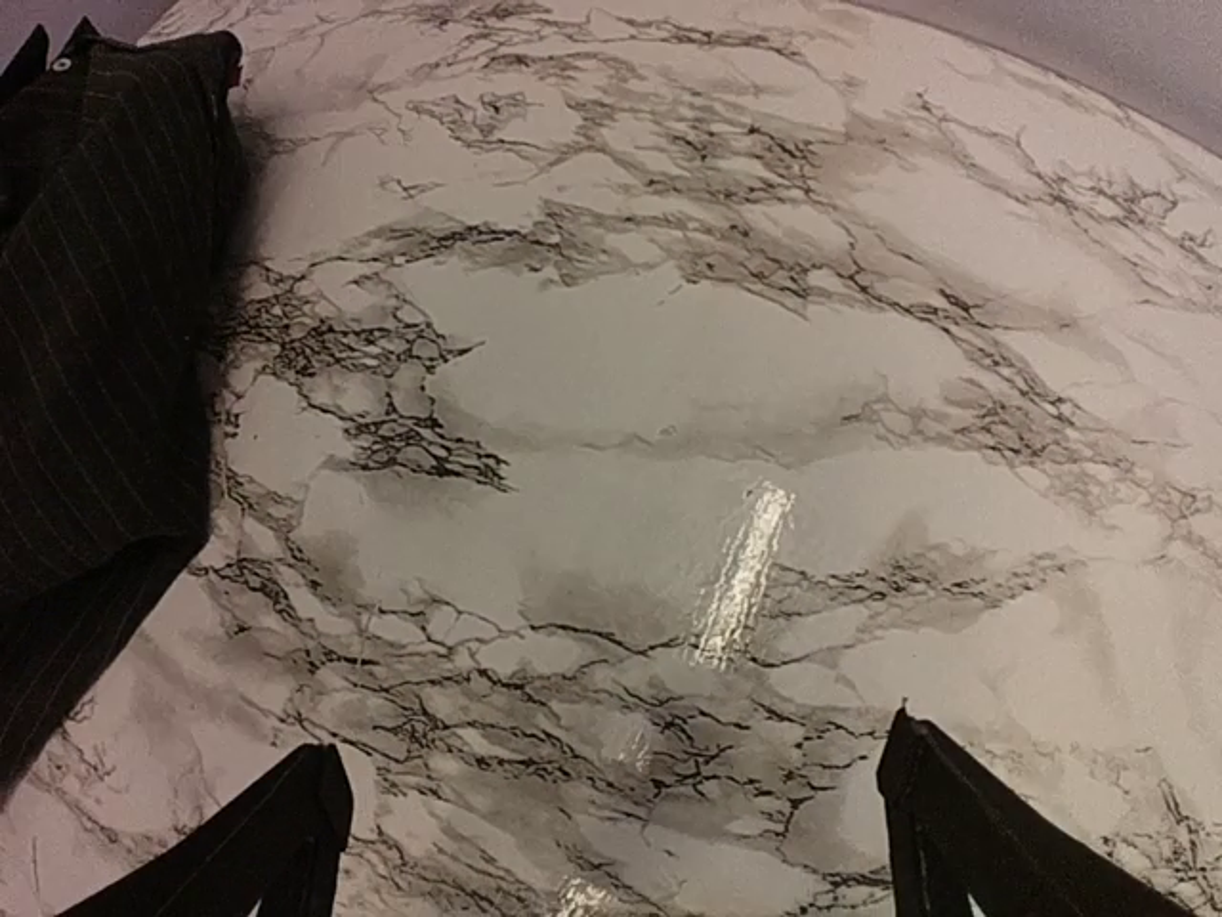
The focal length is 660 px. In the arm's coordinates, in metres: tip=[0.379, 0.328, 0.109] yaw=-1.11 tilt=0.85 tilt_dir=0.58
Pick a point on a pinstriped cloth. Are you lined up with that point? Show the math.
Pinstriped cloth: pixel (121, 157)
Spot straight below the gripper: (641, 748)
Gap right in the picture ≈ -0.189 m
Gap up in the picture ≈ 0.195 m
Picture right, in the arm's axes = (cos(yaw), sin(yaw)) = (cos(-1.11), sin(-1.11)) = (0.445, -0.896)
Picture up, in the arm's axes = (-sin(yaw), cos(yaw)) = (0.896, 0.445)
Move = gap right · picture right + gap up · picture up = -0.189 · (0.445, -0.896) + 0.195 · (0.896, 0.445) = (0.091, 0.256) m
Goal = tip + move = (0.379, 0.328) + (0.091, 0.256) = (0.470, 0.584) m
Length of the move = √(0.091² + 0.256²) = 0.272 m
Lined up (within 0.02 m)? 0.272 ≥ 0.02, so no
